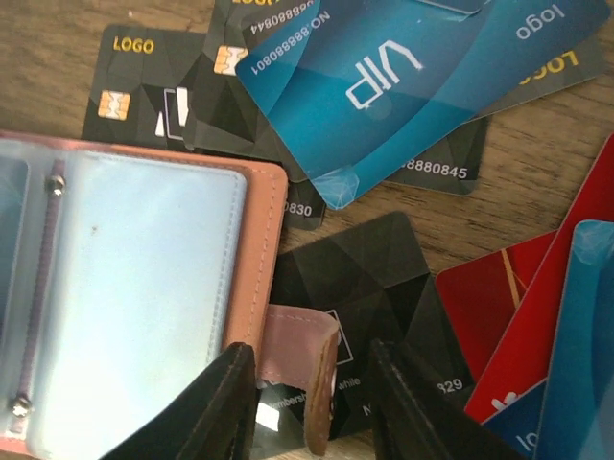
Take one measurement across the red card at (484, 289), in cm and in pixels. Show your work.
Physical size ~ 1.9 cm
Opposite edges: (447, 270), (517, 307)
Size in the image = sqrt((517 - 447)**2 + (307 - 270)**2) = 79 px
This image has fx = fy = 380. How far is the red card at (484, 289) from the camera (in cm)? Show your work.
Depth = focal length * physical size / size in the image = 380 * 1.9 / 79 = 9.1 cm
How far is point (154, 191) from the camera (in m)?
0.11
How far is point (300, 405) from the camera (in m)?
0.11
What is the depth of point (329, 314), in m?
0.10
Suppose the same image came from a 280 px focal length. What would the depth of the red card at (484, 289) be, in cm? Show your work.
Depth = focal length * physical size / size in the image = 280 * 1.9 / 79 = 6.7 cm
